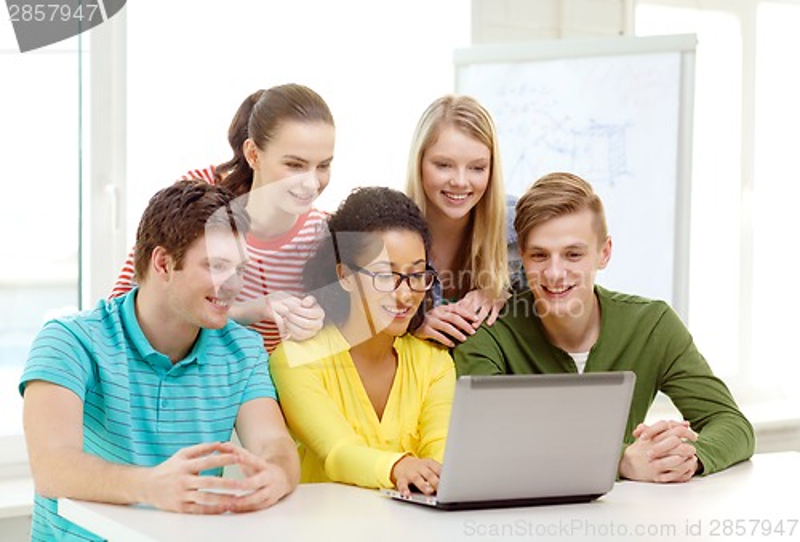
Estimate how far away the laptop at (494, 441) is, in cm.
283.6
